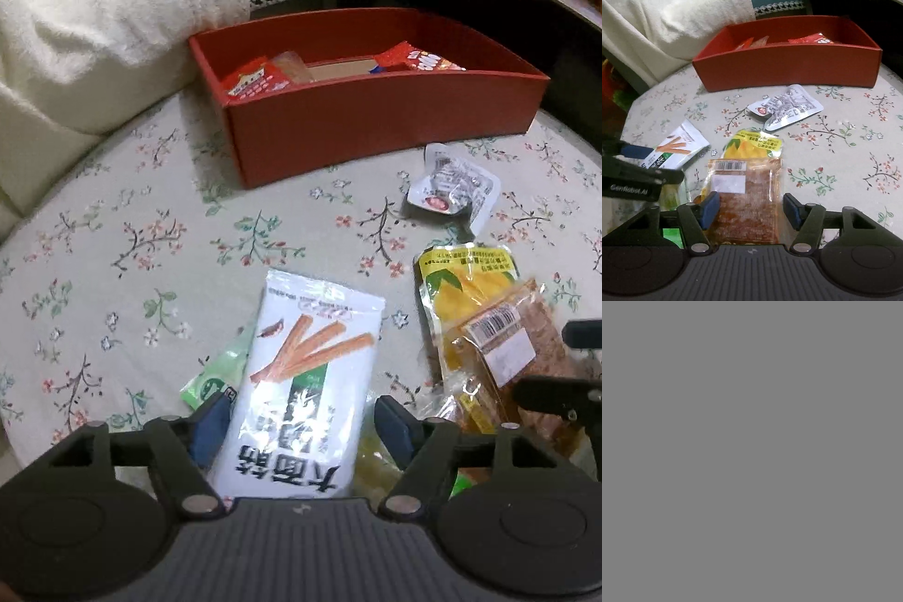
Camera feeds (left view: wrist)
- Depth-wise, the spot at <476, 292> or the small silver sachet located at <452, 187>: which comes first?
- Closer: the spot at <476, 292>
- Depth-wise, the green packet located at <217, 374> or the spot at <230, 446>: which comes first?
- Closer: the spot at <230, 446>
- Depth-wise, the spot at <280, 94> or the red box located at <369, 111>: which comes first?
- Closer: the spot at <280, 94>
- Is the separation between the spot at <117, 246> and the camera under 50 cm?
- Yes.
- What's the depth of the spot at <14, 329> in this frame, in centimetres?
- 19.1 cm.
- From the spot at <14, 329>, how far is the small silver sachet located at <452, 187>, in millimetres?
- ~329 mm
